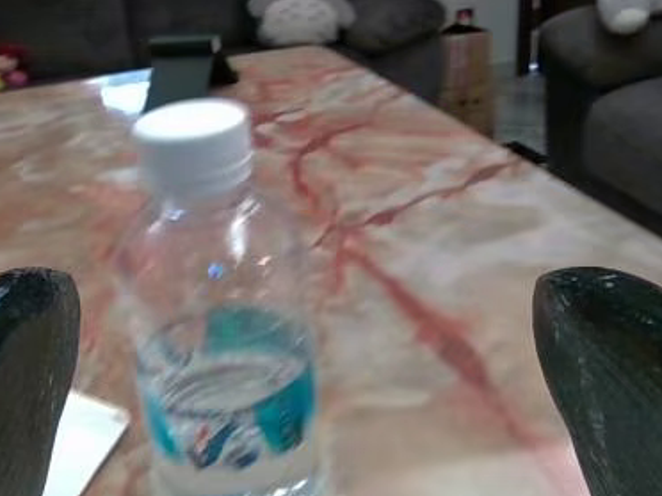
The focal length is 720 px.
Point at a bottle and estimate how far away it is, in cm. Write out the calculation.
Location: (209, 264)
Endpoints: (135, 345), (305, 316)
Size in the image = sqrt((305 - 135)^2 + (345 - 316)^2) = 172 px
Actual size: about 4.8 cm
Distance = focal length * actual size / size in the image = 720 * 4.8 / 172 = 20.1 cm
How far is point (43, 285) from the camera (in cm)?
9.1
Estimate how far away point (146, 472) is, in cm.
26.3
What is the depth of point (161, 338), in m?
0.192
